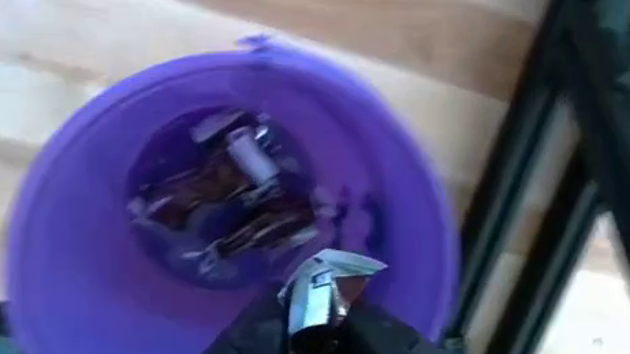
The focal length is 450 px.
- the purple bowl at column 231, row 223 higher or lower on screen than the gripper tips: higher
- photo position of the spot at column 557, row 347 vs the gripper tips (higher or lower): lower
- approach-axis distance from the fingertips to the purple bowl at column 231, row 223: 11.9cm
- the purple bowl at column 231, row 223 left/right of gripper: left
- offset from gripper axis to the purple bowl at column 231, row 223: left by 2.9cm; down by 2.5cm
